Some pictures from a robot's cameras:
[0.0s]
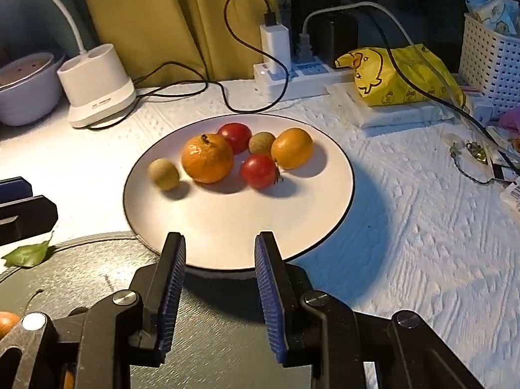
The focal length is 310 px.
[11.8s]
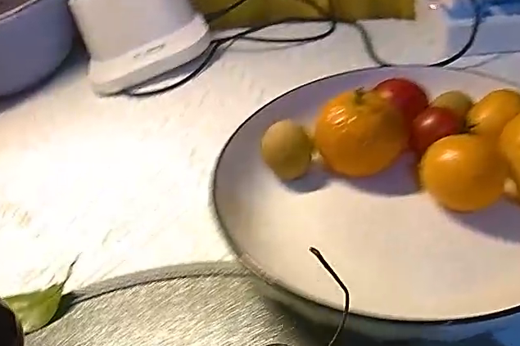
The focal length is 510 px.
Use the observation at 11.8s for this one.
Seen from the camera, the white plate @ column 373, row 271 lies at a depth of 202 millimetres.
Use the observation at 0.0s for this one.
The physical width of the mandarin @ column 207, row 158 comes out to 43 millimetres.
